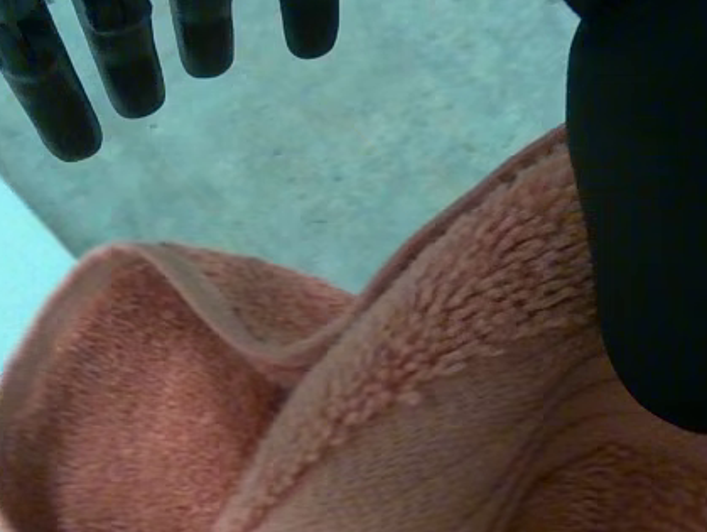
Point (x=274, y=159) lies at roughly 52 centimetres from the camera.
The picture puts point (x=409, y=75) at a depth of 52 centimetres.
Between point (x=53, y=4) and point (x=12, y=184), the distance is 14 centimetres.
Measured from the camera, point (x=488, y=65) is 52 centimetres away.
Relative to the camera, point (x=507, y=34) sits at a depth of 52 centimetres.
The 3D distance between point (x=409, y=75) and point (x=274, y=159) comes to 12 centimetres.
From the viewpoint of this photo, point (x=12, y=184) is 52 centimetres away.
